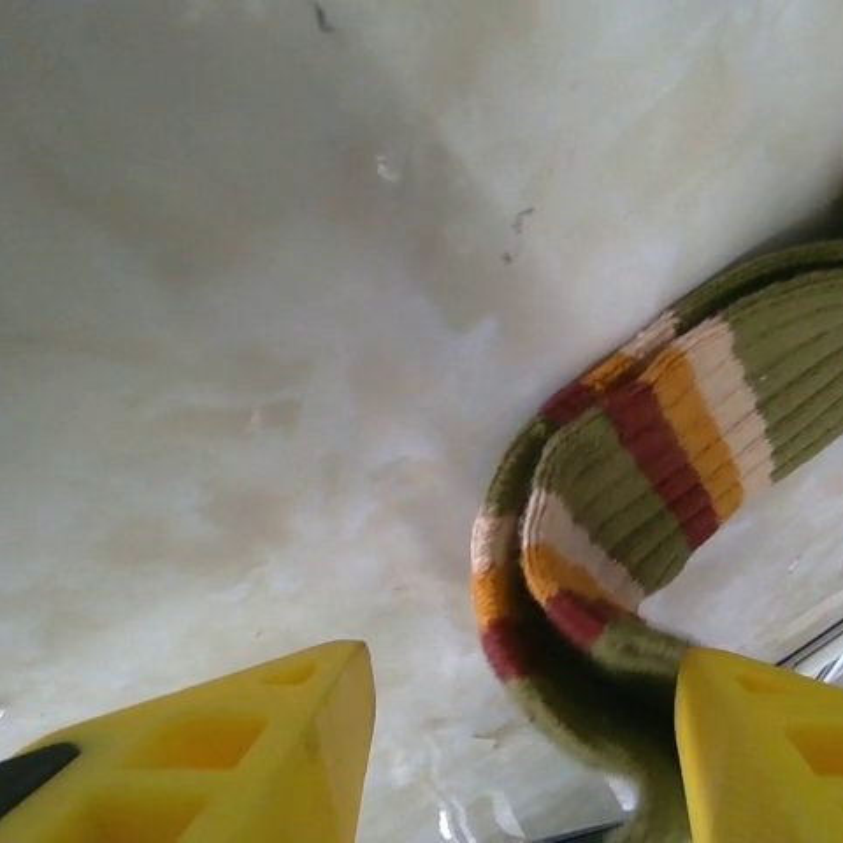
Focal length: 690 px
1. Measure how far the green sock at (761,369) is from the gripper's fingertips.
Approx. 7.7cm.
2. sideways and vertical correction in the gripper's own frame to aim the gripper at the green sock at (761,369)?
Right: 4.6cm, up: 2.3cm.
